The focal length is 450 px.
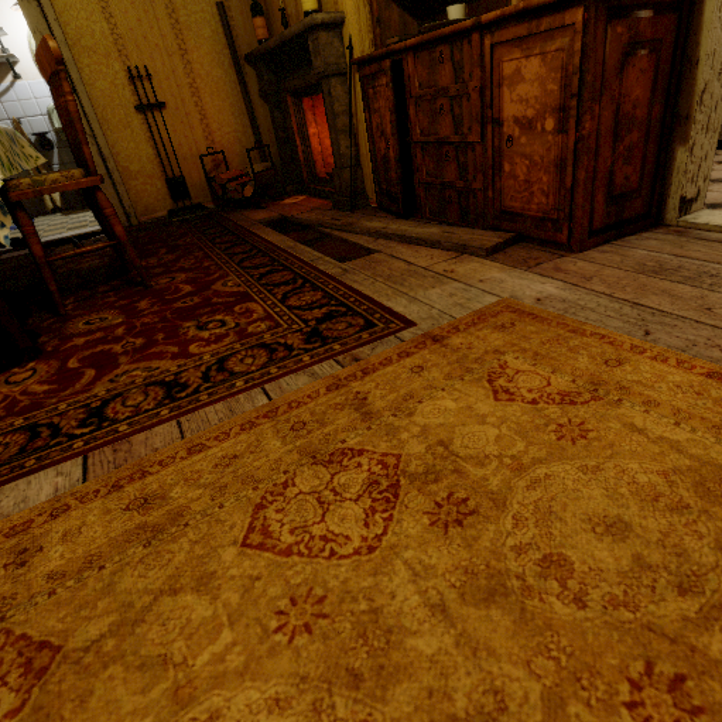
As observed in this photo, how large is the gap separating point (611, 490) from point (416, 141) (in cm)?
247

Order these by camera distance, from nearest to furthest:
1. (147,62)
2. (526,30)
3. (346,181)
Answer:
1. (526,30)
2. (346,181)
3. (147,62)

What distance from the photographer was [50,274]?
7.22 feet

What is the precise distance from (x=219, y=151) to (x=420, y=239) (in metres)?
2.86

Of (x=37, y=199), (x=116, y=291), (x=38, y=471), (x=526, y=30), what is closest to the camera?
(x=38, y=471)

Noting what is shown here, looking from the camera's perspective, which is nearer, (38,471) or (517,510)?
(517,510)

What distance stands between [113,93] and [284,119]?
1429 millimetres

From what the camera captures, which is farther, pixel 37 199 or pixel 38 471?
pixel 37 199

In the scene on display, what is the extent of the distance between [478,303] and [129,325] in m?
1.47

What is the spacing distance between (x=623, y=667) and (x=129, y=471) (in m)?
1.06

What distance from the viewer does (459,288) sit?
1.81m

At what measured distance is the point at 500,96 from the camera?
2.03m

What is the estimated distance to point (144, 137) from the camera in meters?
4.20

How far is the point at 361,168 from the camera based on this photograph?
3475 mm

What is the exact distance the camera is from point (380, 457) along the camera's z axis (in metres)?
1.00

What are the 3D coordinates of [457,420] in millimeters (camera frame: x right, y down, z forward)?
(232, 142, 1069)

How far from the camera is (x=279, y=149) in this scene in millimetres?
4574

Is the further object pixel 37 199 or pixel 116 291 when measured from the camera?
pixel 37 199

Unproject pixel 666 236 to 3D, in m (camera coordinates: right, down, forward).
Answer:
(1.38, -0.56, 1.96)

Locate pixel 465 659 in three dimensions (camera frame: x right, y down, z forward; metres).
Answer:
(0.15, 0.41, 0.62)

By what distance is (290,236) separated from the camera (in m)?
3.15

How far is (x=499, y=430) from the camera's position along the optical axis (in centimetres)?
101

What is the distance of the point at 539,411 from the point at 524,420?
47 mm
